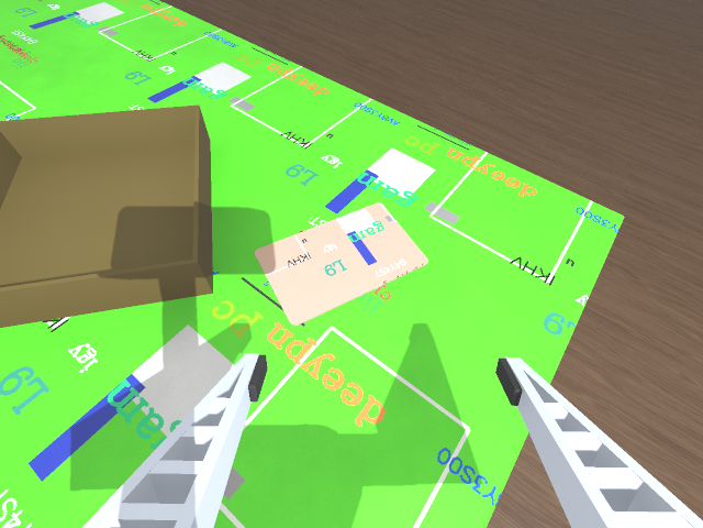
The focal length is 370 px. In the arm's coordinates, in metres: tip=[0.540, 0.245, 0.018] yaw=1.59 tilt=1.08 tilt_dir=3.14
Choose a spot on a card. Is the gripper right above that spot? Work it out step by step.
Card: pixel (337, 262)
Where the gripper would land if lowered straight down: (370, 398)
Gap right in the image ≈ -0.018 m
Gap up in the image ≈ 0.074 m
Image right, in the arm's axes = (cos(yaw), sin(yaw)) = (cos(1.59), sin(1.59)) = (-0.019, 1.000)
Image up, in the arm's axes = (-sin(yaw), cos(yaw)) = (-1.000, -0.019)
Move = gap right * image right + gap up * image up = -0.018 * (-0.019, 1.000) + 0.074 * (-1.000, -0.019) = (-0.074, -0.019) m
Goal = tip + move = (0.540, 0.245) + (-0.074, -0.019) = (0.466, 0.226) m
Length of the move = sqrt((-0.074)^2 + (-0.019)^2) = 0.076 m
Lined up (within 0.02 m)? 0.076 >= 0.02, so no
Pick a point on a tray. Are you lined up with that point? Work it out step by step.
Tray: pixel (103, 212)
Where the gripper would land if lowered straight down: (370, 398)
Gap right in the image ≈ -0.157 m
Gap up in the image ≈ 0.101 m
Image right, in the arm's axes = (cos(yaw), sin(yaw)) = (cos(1.59), sin(1.59)) = (-0.019, 1.000)
Image up, in the arm's axes = (-sin(yaw), cos(yaw)) = (-1.000, -0.019)
Move = gap right * image right + gap up * image up = -0.157 * (-0.019, 1.000) + 0.101 * (-1.000, -0.019) = (-0.098, -0.159) m
Goal = tip + move = (0.540, 0.245) + (-0.098, -0.159) = (0.442, 0.086) m
Length of the move = sqrt((-0.098)^2 + (-0.159)^2) = 0.187 m
Lined up (within 0.02 m)? 0.187 >= 0.02, so no
